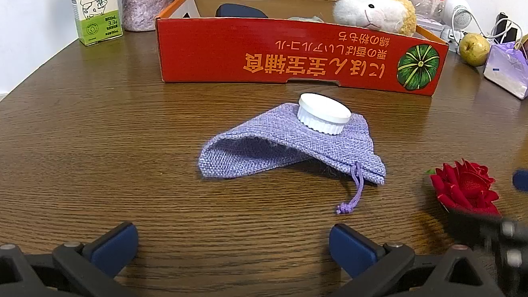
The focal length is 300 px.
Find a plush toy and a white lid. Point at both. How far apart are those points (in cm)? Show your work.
Plush toy: pixel (377, 9), depth ~ 25.5 cm
White lid: pixel (323, 114), depth ~ 20.6 cm
Difference across the image ~ 14.4 cm
Depth difference = 25.5 - 20.6 = 4.9 cm
Total distance = sqrt(difference across the image**2 + depth difference**2) = sqrt(14.4**2 + 4.9**2) = 15.2 cm
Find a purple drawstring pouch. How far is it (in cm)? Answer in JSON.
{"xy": [288, 144], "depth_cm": 17.5}
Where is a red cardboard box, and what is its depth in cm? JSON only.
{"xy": [296, 63], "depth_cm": 29.1}
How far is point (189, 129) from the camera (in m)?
0.241
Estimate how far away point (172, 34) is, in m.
0.272
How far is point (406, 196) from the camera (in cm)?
18.1
